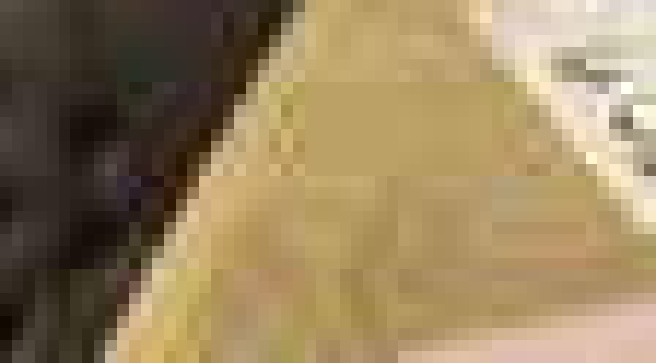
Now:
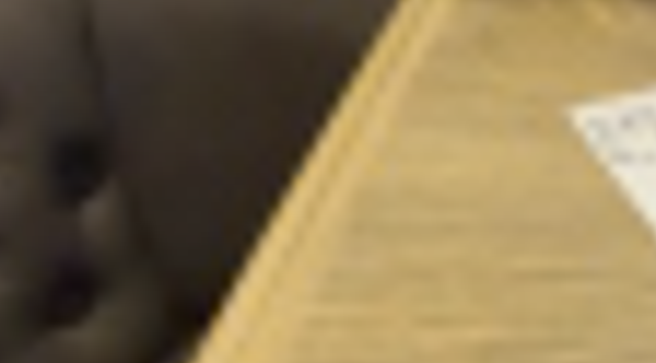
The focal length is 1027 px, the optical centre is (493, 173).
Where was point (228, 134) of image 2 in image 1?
[217, 84]
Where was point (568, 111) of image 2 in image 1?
[464, 7]
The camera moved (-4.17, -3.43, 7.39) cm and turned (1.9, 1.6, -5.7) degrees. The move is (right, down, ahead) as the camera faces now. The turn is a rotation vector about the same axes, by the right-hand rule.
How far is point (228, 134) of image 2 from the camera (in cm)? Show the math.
Match in image 1: (217, 84)
Lens distortion: too large to triangulate
Estimated depth ≈ 60.0 cm
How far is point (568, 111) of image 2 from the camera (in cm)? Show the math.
Match in image 1: (464, 7)
Lens distortion: small
Without the rotation = (464, 7) rotated by (-1.9, -1.6, 5.7) degrees = (450, 38)
Parallax in x = 450 - 568 = -118 px
Pixels from centre = 450 - 493 = -43 px
Depth = (focal length * move right - pixels from centre * move ahead) / parallax = (1027 * (-4.17) - (-43) * 7.39) / (-118) = (-4282.59 - (-317.77)) / (-118) = -3964.82 / (-118) = 33.6 cm
